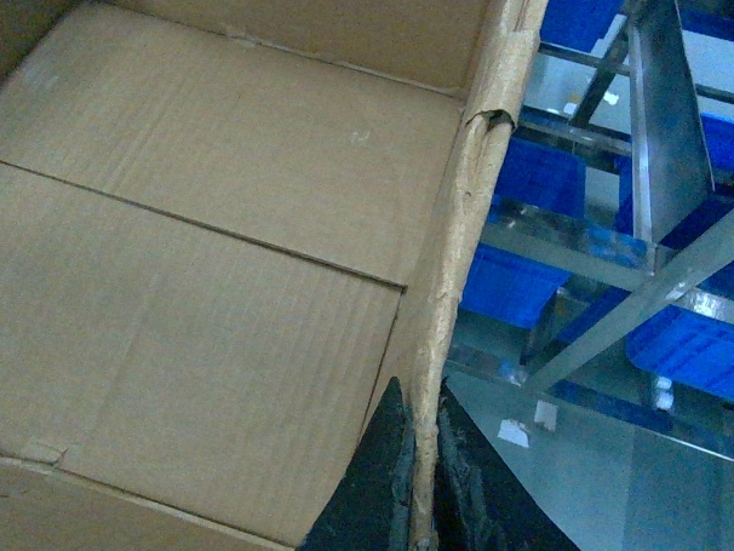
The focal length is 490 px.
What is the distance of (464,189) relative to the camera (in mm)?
104

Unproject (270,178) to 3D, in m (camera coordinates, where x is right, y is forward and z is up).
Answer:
(-0.058, 0.294, 0.058)

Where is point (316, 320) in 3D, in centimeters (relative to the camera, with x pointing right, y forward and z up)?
(-2.7, 26.3, -2.4)

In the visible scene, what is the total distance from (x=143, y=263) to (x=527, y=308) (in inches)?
26.79

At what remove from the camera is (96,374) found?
25.0 cm

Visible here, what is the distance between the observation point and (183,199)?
0.938 ft

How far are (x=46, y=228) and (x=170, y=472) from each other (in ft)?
0.51

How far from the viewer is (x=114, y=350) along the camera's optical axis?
0.25 meters

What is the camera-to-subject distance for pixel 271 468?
9.35 inches

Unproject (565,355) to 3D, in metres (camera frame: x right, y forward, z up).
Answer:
(0.287, 0.698, -0.116)

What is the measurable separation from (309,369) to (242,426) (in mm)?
43

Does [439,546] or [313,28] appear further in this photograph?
[313,28]

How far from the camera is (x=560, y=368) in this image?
73.1 cm

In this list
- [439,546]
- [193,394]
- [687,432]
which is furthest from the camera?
[687,432]

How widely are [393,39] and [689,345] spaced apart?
0.67m

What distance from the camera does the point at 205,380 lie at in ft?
0.82

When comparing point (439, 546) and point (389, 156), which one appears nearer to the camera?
point (439, 546)

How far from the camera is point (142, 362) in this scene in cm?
25.2

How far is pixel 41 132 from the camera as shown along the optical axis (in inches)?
11.79

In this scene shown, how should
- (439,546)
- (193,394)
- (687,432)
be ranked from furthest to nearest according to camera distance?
1. (687,432)
2. (193,394)
3. (439,546)

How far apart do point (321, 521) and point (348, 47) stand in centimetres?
31.0

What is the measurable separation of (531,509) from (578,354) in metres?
0.67

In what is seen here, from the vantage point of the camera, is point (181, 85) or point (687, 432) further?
point (687, 432)
